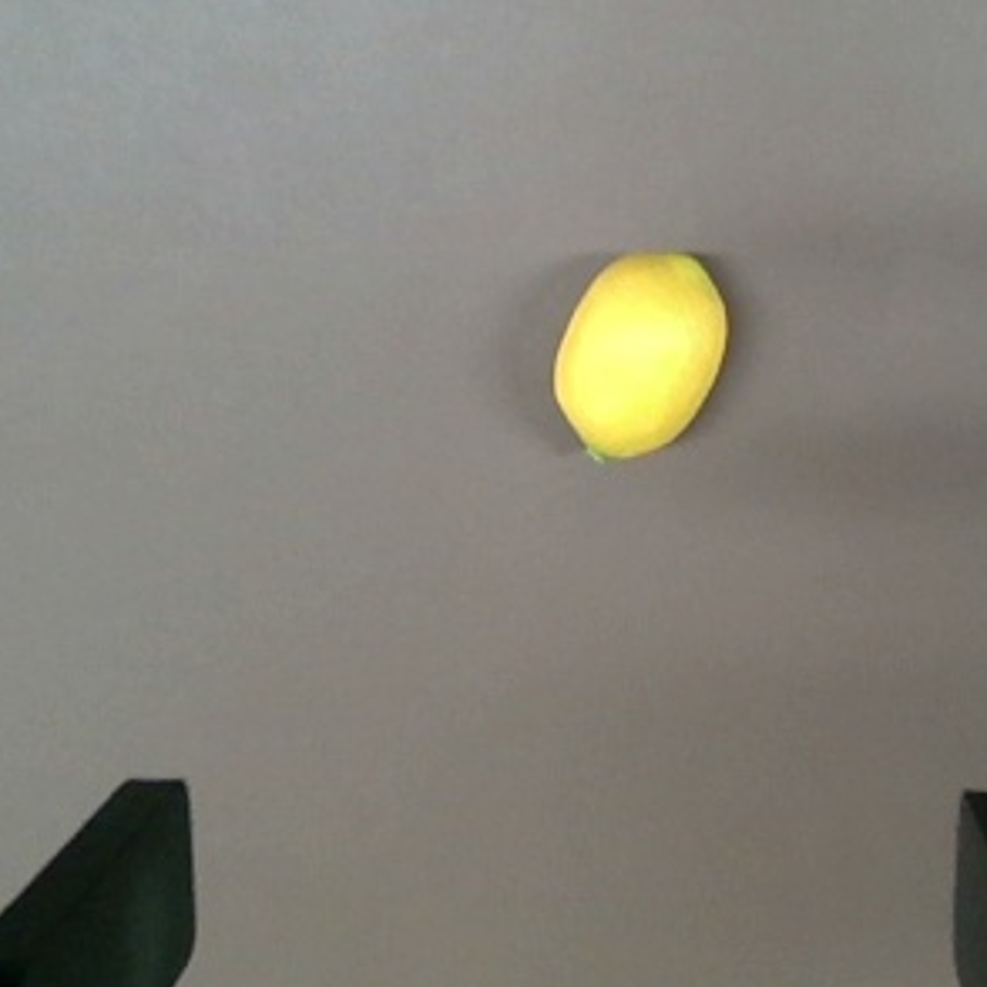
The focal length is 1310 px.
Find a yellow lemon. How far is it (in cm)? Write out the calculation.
Pixel: (639, 357)
Edge pixels: (591, 456), (690, 258)
Apparent size = sqrt((690 - 591)^2 + (456 - 258)^2) = 221 px
True size ≈ 8.8 cm
Depth = focal length * true size / apparent size = 1310 * 8.8 / 221 = 52.2 cm
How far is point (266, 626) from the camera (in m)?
0.576
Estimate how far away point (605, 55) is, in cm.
53.5
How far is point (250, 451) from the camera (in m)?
0.561
